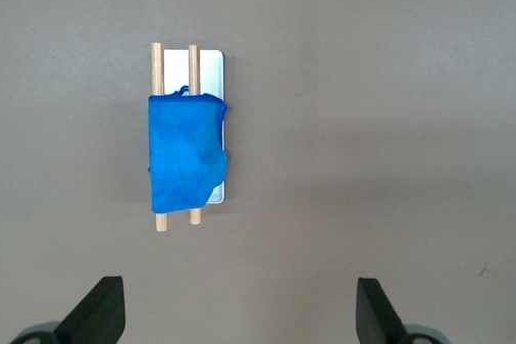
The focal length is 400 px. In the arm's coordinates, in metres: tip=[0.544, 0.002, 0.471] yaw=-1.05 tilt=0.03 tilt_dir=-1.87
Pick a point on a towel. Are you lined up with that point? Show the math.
Towel: at (184, 153)
Spot straight below the gripper: (252, 157)
Gap right in the picture ≈ -0.086 m
Gap up in the picture ≈ 0.023 m
Picture right, in the arm's axes = (cos(yaw), sin(yaw)) = (cos(-1.05), sin(-1.05)) = (0.498, -0.867)
Picture up, in the arm's axes = (-sin(yaw), cos(yaw)) = (0.867, 0.498)
Move = gap right × picture right + gap up × picture up = -0.086 × (0.498, -0.867) + 0.023 × (0.867, 0.498) = (-0.023, 0.086) m
Goal = tip + move = (0.544, 0.002) + (-0.023, 0.086) = (0.521, 0.088) m
Length of the move = √((-0.023)² + 0.086²) = 0.089 m
Lined up (within 0.02 m)? 0.089 ≥ 0.02, so no
